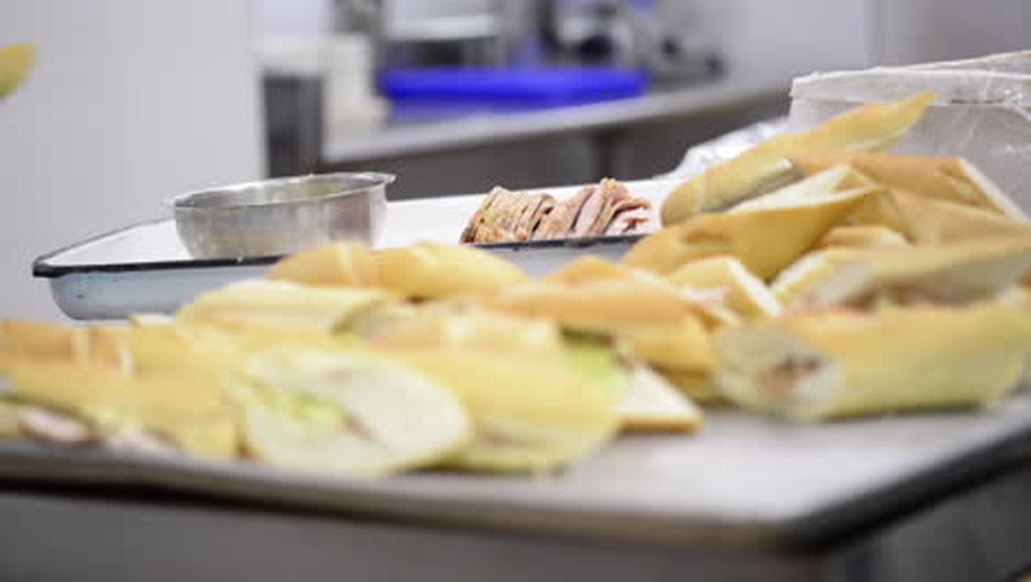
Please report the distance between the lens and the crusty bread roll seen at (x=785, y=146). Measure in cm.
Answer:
Looks like 135.2 centimetres.
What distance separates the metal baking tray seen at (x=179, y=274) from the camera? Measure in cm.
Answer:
139.3 centimetres.
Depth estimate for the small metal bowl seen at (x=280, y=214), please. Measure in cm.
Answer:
Around 147.4 centimetres.
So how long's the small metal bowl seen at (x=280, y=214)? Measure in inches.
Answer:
It's 5.5 inches long.
